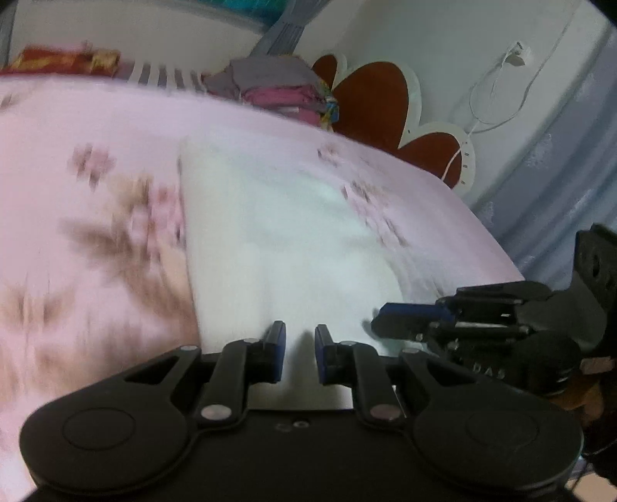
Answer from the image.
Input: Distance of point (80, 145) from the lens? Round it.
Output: 21 cm
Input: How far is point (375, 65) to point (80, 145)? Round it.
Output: 153 cm
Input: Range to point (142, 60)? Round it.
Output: 118 cm
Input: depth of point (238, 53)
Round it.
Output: 143 cm
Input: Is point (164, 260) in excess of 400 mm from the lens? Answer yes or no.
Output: no
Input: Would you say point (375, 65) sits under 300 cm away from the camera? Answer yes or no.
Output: yes
